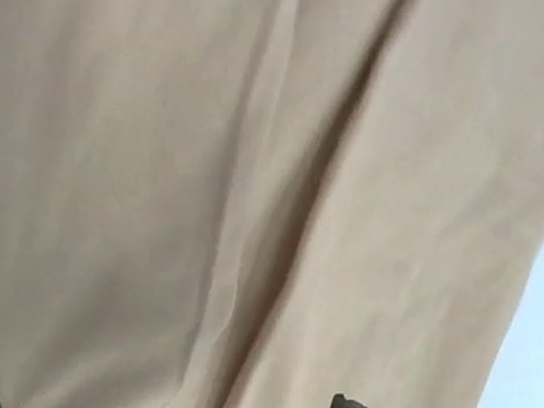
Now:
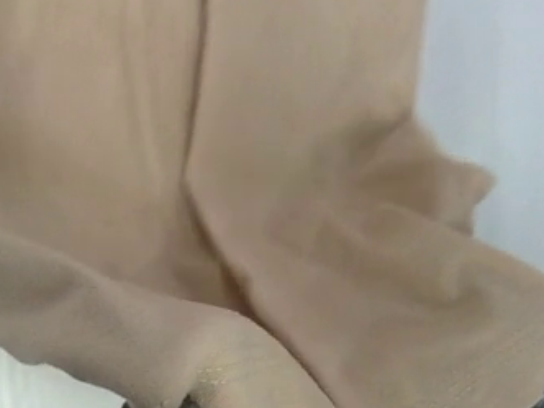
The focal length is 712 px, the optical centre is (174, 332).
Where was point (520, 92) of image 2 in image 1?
out of view
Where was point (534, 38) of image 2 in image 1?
out of view
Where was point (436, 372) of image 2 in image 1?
out of view
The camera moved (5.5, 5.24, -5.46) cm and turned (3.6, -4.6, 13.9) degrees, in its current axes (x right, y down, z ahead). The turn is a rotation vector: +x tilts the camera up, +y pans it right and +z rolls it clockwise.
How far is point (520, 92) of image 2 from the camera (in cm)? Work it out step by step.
Match in image 1: out of view, so can't triangulate
Estimated depth: about 35.7 cm
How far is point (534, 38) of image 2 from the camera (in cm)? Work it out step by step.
Match in image 1: out of view, so can't triangulate
Estimated depth: about 35.6 cm
